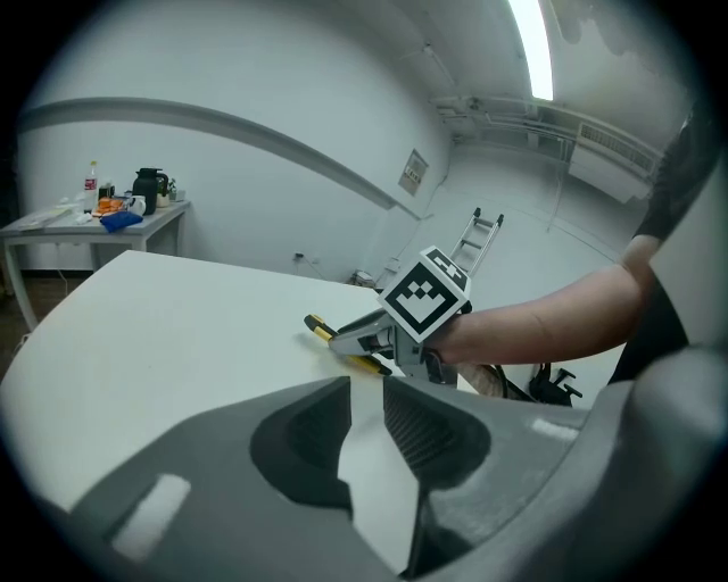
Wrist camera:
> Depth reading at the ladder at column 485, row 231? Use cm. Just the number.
202
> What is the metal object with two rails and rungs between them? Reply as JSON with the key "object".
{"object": "ladder"}
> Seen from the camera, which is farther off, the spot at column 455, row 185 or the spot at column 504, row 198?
spot at column 455, row 185
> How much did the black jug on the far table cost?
The photo can't tell that.
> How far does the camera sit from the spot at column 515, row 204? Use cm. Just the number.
173
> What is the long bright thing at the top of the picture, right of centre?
A ceiling light.
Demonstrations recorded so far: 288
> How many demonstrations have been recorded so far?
288 demonstrations
